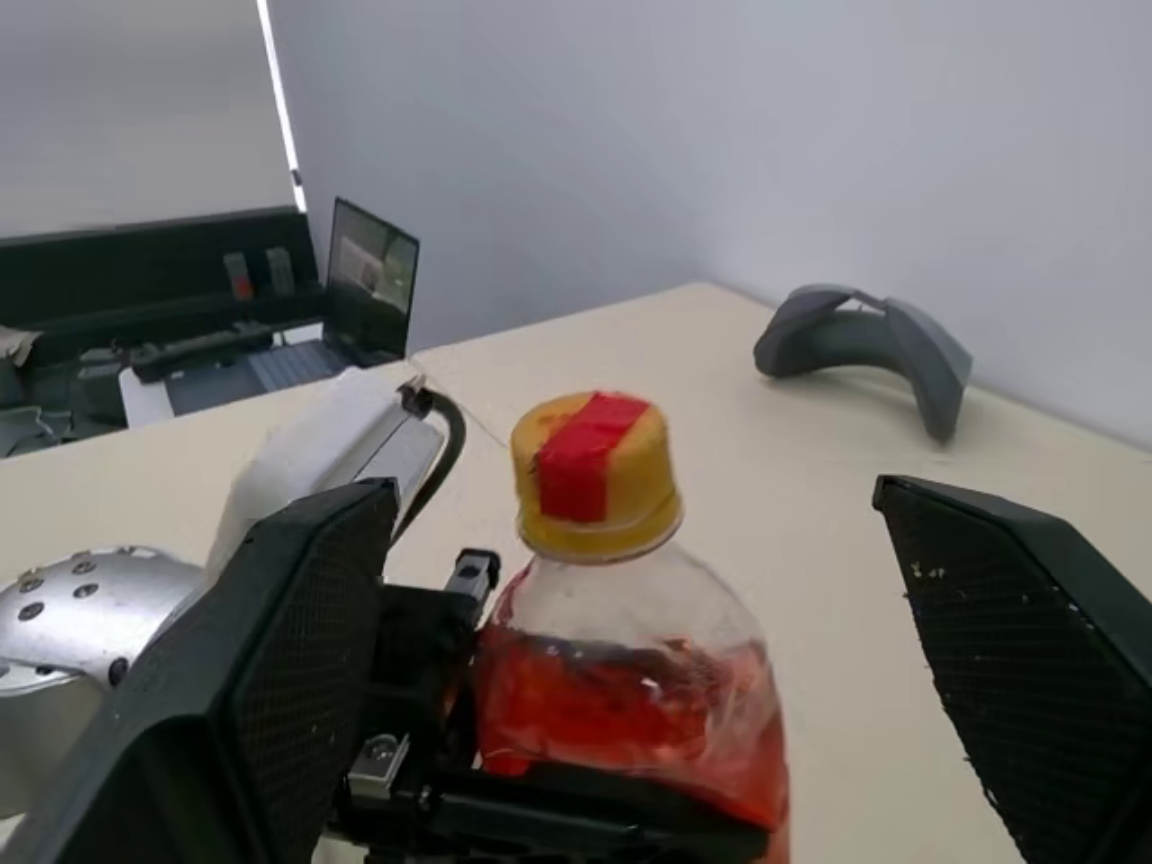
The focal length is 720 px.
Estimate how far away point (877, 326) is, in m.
0.555
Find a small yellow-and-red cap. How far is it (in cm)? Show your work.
Pixel: (598, 494)
Edge pixels: (517, 484), (671, 467)
Apparent size = √((671 − 517)² + (484 − 467)²) = 155 px
True size ≈ 2.5 cm
Distance = focal length × true size / apparent size = 720 × 2.5 / 155 = 11.6 cm
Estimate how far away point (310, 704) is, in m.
0.070
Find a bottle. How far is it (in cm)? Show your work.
Pixel: (621, 661)
Edge pixels: (631, 396), (631, 773)
Apparent size = 773 − 396 = 377 px
True size ≈ 6.7 cm
Distance = focal length × true size / apparent size = 720 × 6.7 / 377 = 12.8 cm
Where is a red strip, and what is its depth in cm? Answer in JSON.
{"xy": [573, 458], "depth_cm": 10.9}
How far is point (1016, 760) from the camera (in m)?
0.072
